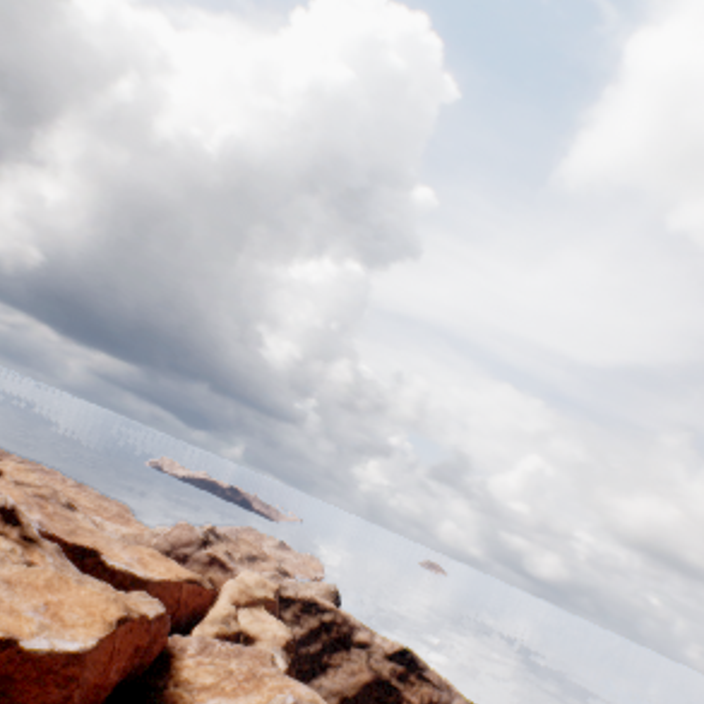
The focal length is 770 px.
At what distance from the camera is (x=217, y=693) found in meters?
56.9

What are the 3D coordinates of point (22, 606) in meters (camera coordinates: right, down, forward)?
(-18.85, 14.74, 41.37)

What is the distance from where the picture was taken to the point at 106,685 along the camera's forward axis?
1793 inches

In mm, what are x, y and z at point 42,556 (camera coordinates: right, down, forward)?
(-24156, 16157, 56680)

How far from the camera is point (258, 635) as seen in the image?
243ft

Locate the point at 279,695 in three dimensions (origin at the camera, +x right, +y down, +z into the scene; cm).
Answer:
(-546, 2556, 5432)

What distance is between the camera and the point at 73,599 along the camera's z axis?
44400 millimetres

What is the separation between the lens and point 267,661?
6123 cm

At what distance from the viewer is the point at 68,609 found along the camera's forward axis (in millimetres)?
43115

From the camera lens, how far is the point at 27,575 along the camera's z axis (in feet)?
148

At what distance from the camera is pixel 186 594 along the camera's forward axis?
74.2m

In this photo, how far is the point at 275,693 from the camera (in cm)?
5735
